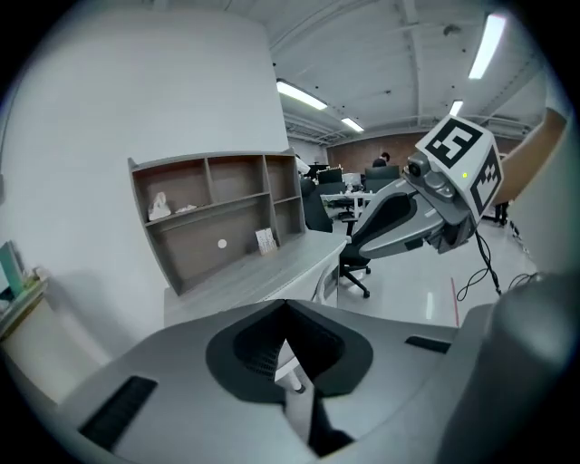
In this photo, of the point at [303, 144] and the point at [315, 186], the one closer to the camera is the point at [315, 186].
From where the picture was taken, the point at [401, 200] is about 0.14 m away.
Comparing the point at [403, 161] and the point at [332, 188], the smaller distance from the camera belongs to the point at [332, 188].
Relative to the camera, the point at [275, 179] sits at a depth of 0.93 m.
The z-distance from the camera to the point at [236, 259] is 0.78 m.
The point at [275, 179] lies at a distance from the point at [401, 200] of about 0.88 m.
